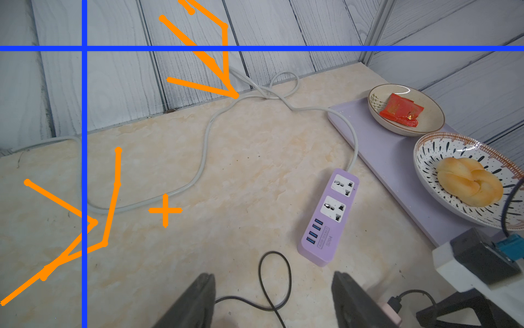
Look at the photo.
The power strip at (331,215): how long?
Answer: It's about 15.3 centimeters long.
